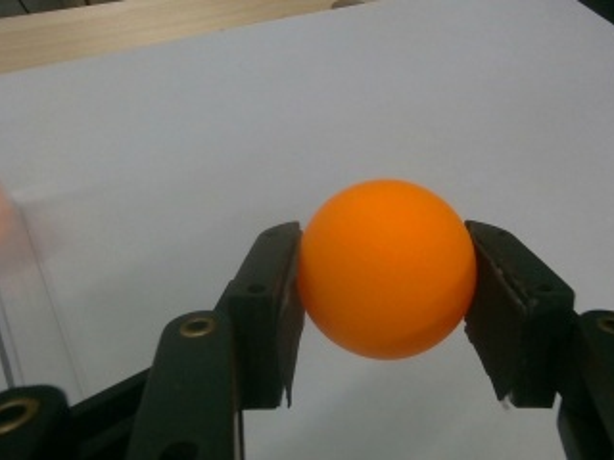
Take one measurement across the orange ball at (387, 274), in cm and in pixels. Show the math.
True span: about 3.2 cm
Edges: (387, 181), (387, 357)
Span in the image = 357 - 181 = 176 px
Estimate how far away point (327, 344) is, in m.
0.203
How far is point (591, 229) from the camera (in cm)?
27.6
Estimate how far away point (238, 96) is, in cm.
29.2
